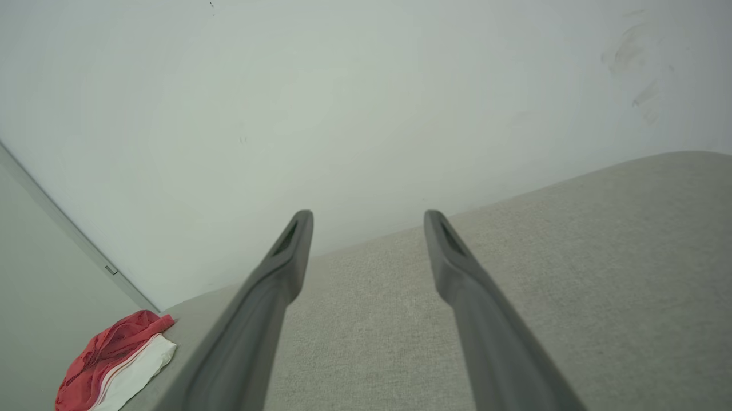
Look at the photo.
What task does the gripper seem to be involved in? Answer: It may be about to pick up or fold a piece of fabric, but its open jaws aren't holding anything yet.
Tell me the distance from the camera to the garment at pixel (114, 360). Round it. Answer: 18 in
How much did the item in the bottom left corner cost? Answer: The photo can't tell me what it cost.
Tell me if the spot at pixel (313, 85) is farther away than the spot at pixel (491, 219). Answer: Yes
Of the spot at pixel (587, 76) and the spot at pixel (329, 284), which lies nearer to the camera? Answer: The spot at pixel (329, 284)
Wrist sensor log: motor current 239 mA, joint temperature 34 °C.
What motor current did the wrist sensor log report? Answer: The log reported a motor current of 239 mA.
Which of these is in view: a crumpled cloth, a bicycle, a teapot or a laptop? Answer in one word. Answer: Cloth
